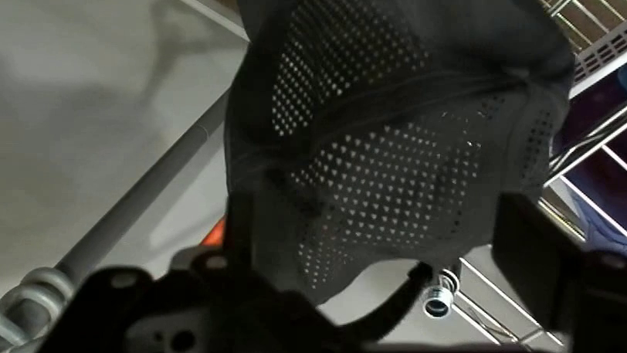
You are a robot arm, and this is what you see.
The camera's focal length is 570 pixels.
In this picture, how far from the camera is the spot at pixel x=511, y=221? Roughly is fine.
Answer: The spot at pixel x=511, y=221 lies at roughly 157 mm from the camera.
What's the distance from my viewpoint to the spot at pixel x=144, y=29? Roughly is fine.
Answer: The spot at pixel x=144, y=29 sits 1107 mm from the camera.
The spot at pixel x=297, y=315 — depth? Roughly is fine.
Answer: The spot at pixel x=297, y=315 sits 96 mm from the camera.
Check whether the distance from the camera to the spot at pixel x=136, y=337 is below 170 mm. Yes or no?
Answer: yes
Verify: the spot at pixel x=111, y=51 has smaller depth from the camera than the spot at pixel x=132, y=178. Yes or no?
Answer: no
